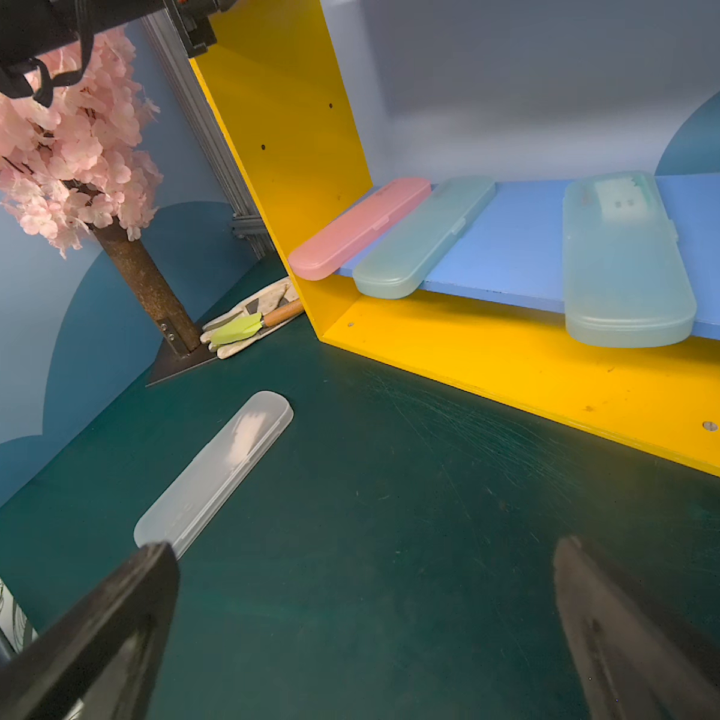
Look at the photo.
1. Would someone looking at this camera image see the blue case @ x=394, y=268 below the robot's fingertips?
No.
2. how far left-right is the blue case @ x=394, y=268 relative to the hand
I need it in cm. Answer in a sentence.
To line the gripper up with the blue case @ x=394, y=268, it needs to move 3.0 centimetres to the right.
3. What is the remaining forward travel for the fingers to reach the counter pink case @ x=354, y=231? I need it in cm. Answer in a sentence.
The approach depth from the fingertips to the counter pink case @ x=354, y=231 is about 44.0 centimetres.
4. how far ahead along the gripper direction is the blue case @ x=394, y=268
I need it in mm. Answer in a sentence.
Looking down the gripper's axis, the fingertips are behind the blue case @ x=394, y=268 by 331 millimetres.
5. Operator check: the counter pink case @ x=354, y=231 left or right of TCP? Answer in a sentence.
Horizontally, the counter pink case @ x=354, y=231 is offset from the gripper to the left.
